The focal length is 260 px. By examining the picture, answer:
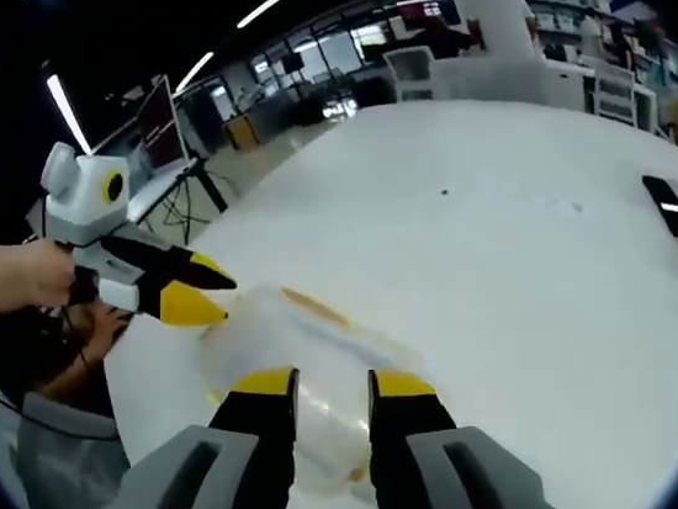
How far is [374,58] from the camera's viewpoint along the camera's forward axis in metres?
3.625

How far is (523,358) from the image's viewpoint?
169 mm

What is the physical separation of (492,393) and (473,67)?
97.2cm

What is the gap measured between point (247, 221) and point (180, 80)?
5640mm

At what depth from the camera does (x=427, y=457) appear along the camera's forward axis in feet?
0.159

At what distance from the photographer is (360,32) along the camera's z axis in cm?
344.6

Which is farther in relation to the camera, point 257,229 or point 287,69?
point 287,69

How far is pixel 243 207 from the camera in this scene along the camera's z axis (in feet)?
1.909

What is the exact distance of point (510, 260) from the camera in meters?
0.242

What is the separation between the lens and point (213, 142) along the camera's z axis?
172.84 inches

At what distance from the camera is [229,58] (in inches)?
150.96

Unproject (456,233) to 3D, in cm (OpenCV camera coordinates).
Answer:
(14.5, -2.6, 29.9)

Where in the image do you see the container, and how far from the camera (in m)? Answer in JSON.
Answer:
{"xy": [294, 344], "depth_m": 0.262}

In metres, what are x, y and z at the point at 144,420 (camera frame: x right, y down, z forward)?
(-0.259, 0.226, 0.224)

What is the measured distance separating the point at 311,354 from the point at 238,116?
17.163 ft

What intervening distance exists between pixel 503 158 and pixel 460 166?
92 mm

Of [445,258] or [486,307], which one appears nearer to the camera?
[486,307]

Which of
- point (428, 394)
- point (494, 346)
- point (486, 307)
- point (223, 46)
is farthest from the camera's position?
point (223, 46)
